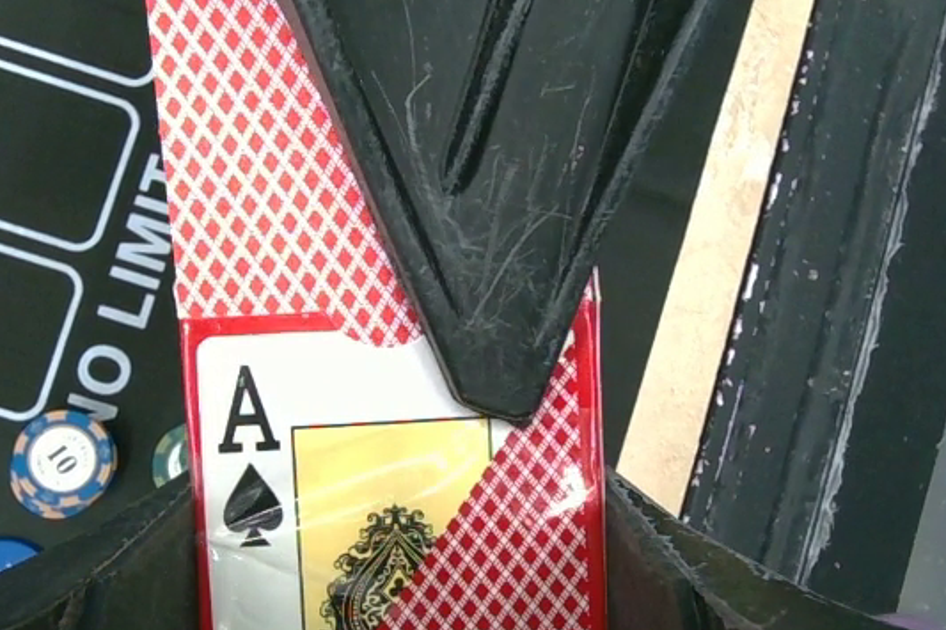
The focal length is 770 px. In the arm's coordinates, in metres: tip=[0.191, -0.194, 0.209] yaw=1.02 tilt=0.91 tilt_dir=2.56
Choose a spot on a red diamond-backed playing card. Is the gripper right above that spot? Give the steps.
Red diamond-backed playing card: at (402, 513)
Going straight down, the gripper lands at: (407, 476)
Gap right in the picture: about -0.002 m
Gap up in the picture: about -0.003 m
Picture right, in the arm's axes = (cos(yaw), sin(yaw)) = (cos(1.02), sin(1.02)) = (0.523, 0.852)
Picture up, in the arm's axes = (-sin(yaw), cos(yaw)) = (-0.852, 0.523)
Move = gap right * picture right + gap up * picture up = -0.002 * (0.523, 0.852) + (-0.003) * (-0.852, 0.523) = (0.002, -0.003) m
Target = tip + move = (0.191, -0.194) + (0.002, -0.003) = (0.193, -0.197) m
Distance to move = sqrt(0.002^2 + (-0.003)^2) = 0.004 m
Lined up (within 0.02 m)? 0.004 < 0.02, so yes
